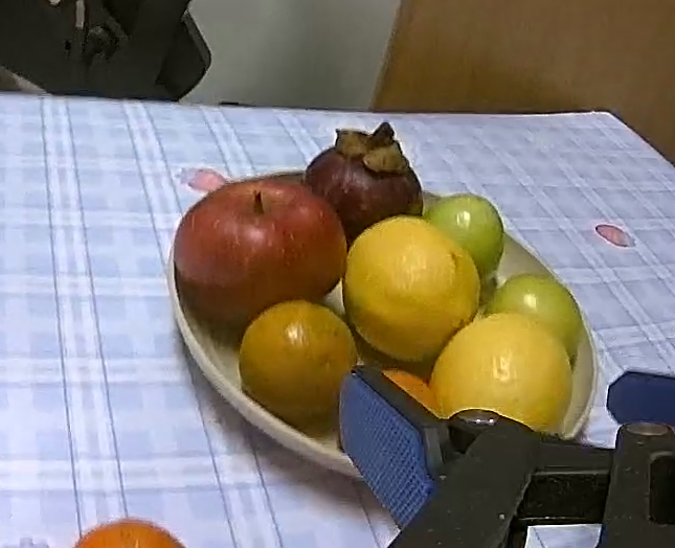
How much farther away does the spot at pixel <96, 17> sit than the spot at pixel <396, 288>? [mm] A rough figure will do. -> 707 mm.
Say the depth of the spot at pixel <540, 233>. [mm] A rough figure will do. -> 473 mm.
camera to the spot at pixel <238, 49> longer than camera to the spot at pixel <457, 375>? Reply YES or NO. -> YES.
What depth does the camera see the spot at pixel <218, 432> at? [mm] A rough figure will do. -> 289 mm.
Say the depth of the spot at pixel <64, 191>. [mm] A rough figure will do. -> 378 mm.
